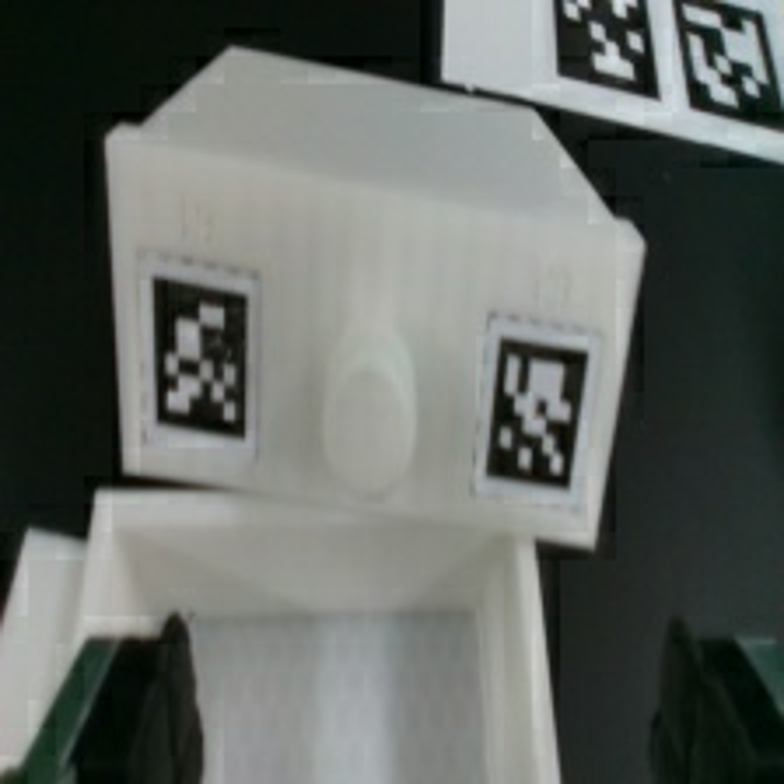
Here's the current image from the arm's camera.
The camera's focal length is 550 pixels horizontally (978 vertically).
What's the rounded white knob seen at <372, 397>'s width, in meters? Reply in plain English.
To grasp the rounded white knob seen at <372, 397>, the gripper must open about 0.017 meters.

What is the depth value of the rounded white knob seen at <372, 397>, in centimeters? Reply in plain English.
Looking through the camera, the rounded white knob seen at <372, 397> is about 10.3 centimeters away.

